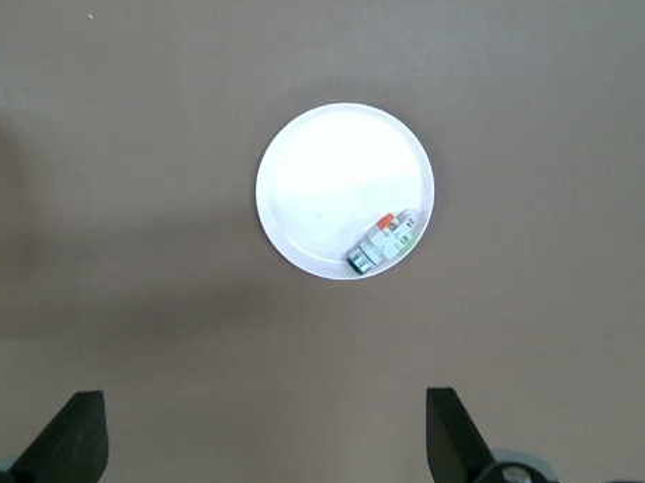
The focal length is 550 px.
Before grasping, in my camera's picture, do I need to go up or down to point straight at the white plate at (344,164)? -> up
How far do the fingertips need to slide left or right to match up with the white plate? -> right: 5.9 centimeters
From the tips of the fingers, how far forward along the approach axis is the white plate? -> 41.5 centimeters
